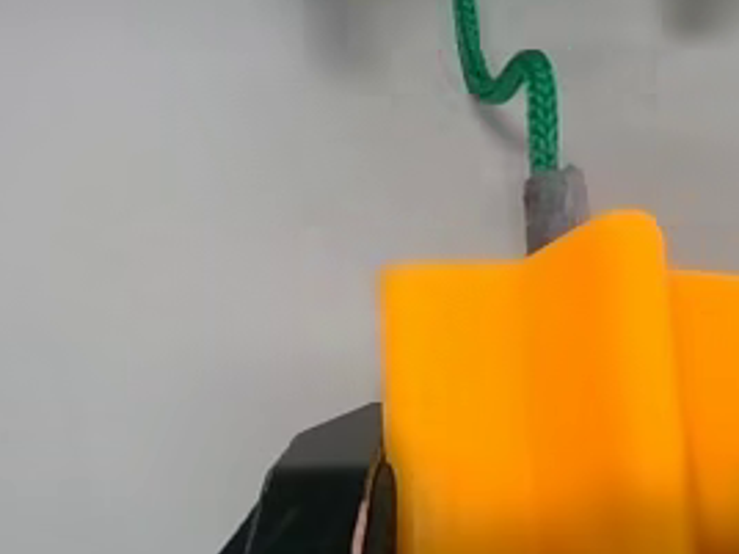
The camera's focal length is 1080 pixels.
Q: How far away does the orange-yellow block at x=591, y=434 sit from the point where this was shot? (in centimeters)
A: Roughly 7.6 cm from the viewpoint.
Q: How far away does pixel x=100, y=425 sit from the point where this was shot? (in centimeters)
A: Roughly 10.8 cm from the viewpoint.
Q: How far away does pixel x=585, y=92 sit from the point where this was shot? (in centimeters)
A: Roughly 12.1 cm from the viewpoint.
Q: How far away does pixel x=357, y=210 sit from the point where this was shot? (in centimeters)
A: Roughly 11.7 cm from the viewpoint.
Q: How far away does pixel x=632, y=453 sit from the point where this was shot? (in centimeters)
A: Roughly 7.4 cm from the viewpoint.
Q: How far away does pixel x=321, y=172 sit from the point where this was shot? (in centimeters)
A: Roughly 11.9 cm from the viewpoint.
